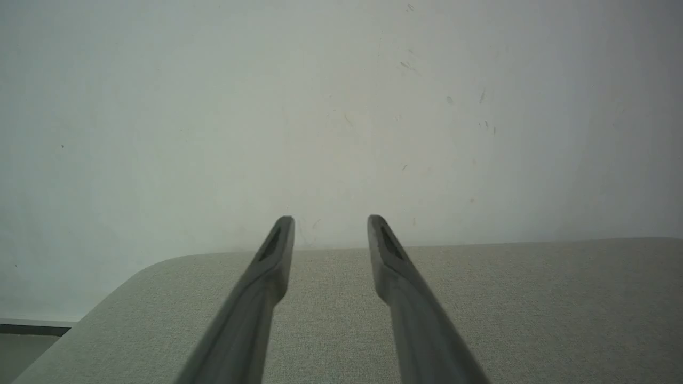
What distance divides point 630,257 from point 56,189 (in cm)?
112.4

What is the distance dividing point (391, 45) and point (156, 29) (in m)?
0.433

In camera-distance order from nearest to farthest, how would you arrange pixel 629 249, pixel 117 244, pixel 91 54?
1. pixel 629 249
2. pixel 91 54
3. pixel 117 244

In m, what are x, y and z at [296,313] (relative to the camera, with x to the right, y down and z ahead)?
(-0.056, 0.162, 0.327)

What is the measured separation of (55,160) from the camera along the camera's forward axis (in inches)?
21.82

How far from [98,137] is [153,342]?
475mm

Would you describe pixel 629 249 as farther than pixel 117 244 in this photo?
No

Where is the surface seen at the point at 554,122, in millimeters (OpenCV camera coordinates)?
(438, -127, 520)

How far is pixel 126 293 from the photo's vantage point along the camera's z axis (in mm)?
405

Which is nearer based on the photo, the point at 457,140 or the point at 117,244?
the point at 457,140

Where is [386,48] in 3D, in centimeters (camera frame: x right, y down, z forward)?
(8.4, -24.9, 47.4)

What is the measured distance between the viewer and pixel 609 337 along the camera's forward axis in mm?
247

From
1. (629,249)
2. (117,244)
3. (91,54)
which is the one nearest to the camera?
(629,249)

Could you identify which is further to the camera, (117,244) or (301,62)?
(117,244)

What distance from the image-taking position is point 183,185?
58.0cm

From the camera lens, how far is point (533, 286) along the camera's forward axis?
13.09 inches

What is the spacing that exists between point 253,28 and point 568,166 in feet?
2.314

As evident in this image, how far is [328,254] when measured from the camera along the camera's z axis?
0.473 m

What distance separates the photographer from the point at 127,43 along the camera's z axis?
1.549ft

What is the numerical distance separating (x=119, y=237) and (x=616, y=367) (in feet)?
2.955

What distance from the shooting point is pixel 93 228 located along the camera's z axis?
619 mm

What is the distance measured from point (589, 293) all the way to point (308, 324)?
348 mm

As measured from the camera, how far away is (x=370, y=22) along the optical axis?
45.7 cm
